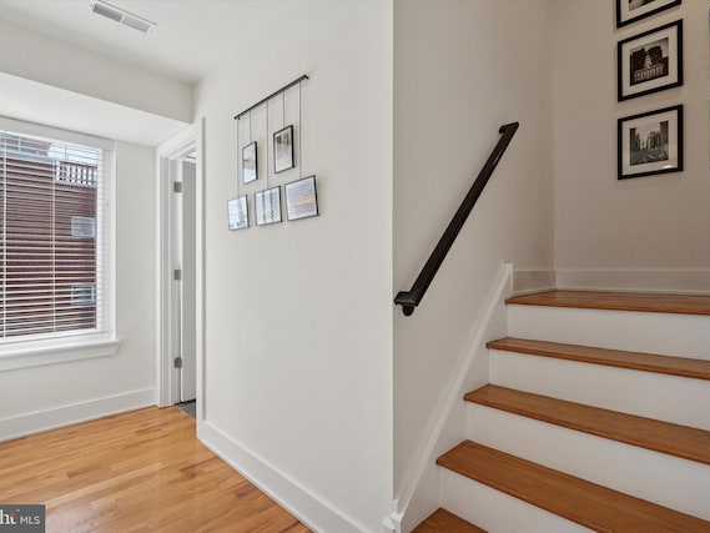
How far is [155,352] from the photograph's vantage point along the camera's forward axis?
10.9 ft

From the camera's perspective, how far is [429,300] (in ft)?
5.06

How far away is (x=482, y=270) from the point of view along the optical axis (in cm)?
187

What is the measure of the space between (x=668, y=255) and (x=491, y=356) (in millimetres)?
1455

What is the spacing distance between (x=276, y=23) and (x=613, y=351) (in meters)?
2.36

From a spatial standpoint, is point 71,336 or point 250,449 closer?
point 250,449

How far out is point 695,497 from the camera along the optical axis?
114 centimetres

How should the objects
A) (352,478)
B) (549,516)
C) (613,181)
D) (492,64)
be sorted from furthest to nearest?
1. (613,181)
2. (492,64)
3. (352,478)
4. (549,516)

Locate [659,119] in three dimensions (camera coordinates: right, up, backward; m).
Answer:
(1.92, 0.93, -2.30)

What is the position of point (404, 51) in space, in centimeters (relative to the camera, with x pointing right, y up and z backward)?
(19, 83, -142)

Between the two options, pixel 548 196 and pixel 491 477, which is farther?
pixel 548 196

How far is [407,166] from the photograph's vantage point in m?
1.44

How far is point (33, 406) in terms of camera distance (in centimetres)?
273

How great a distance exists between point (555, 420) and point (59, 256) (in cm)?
348

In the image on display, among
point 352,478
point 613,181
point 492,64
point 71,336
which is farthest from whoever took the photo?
point 71,336

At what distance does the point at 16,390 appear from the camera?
2.67 m

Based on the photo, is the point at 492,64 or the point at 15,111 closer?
the point at 492,64

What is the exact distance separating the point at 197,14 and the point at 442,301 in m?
2.04

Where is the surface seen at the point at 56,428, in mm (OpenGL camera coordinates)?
(-2246, -1222, -2793)

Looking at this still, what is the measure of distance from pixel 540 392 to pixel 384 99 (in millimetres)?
1442

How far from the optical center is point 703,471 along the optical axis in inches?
44.0

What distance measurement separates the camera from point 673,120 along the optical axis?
225 centimetres

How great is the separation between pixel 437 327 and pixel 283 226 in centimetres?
94
